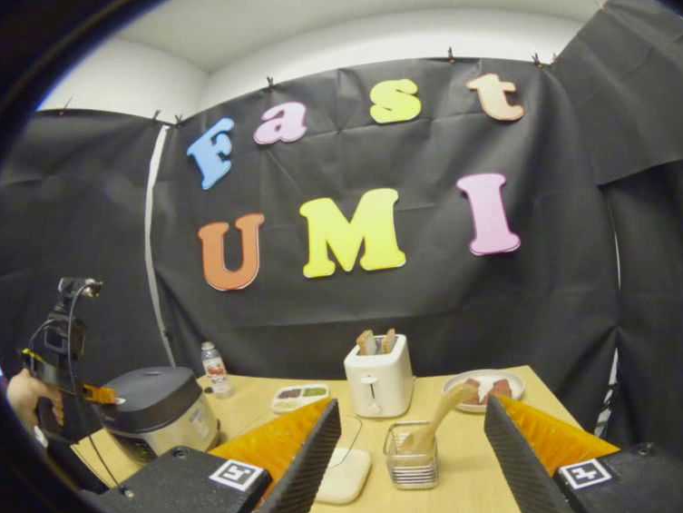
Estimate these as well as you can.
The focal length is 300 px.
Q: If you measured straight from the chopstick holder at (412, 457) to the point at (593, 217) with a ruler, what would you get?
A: 98.4 cm
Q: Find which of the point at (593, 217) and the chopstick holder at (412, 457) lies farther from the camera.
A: The point at (593, 217)
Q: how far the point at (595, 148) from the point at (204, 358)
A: 152.3 cm
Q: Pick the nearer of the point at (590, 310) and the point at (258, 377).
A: The point at (590, 310)
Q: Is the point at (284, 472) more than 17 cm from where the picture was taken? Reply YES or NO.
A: NO
